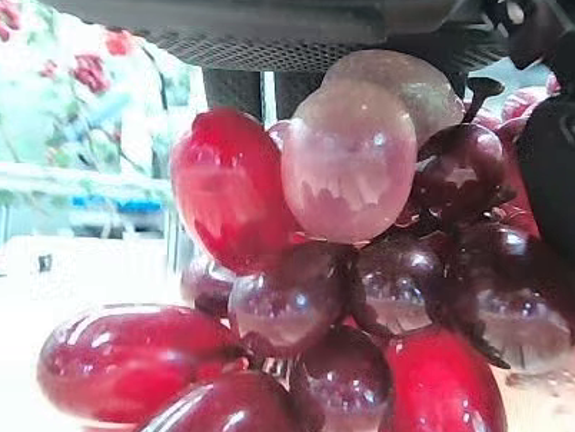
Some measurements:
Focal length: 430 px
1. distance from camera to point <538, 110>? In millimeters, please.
Close to 64mm.
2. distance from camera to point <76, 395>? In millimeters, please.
Close to 78mm.
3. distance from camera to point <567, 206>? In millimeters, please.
Close to 67mm.
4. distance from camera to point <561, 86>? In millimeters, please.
Close to 61mm.
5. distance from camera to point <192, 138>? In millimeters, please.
Close to 80mm.
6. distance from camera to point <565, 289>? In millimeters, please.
Close to 70mm.
